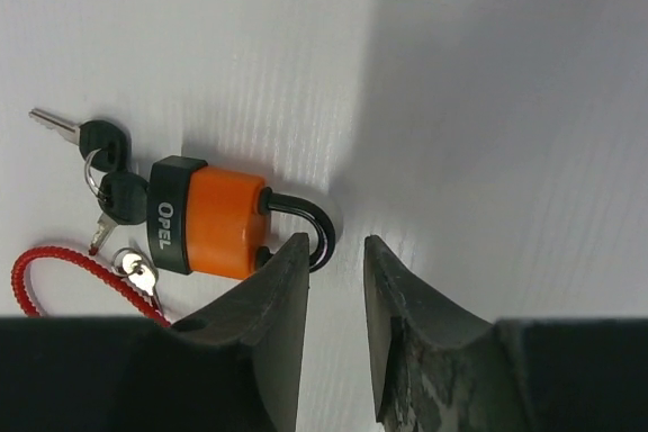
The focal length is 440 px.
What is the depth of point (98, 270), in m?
0.213
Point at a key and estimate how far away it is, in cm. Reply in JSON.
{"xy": [92, 135], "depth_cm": 19.0}
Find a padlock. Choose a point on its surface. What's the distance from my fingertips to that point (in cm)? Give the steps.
Where the fingertips would meet: pixel (336, 243), depth ≈ 14.9 cm
Padlock: pixel (207, 212), depth ≈ 16.5 cm
Ahead = object depth - fingertip depth = 16.5 - 14.9 = 1.6 cm
Right of the fingertips ≈ -4.8 cm
Down from the fingertips ≈ -1.0 cm
Total distance = √(ahead² + right² + down²) = √(1.6² + (-4.8)² + (-1.0)²) = 5.2 cm
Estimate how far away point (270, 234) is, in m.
0.186
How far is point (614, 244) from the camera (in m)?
0.149
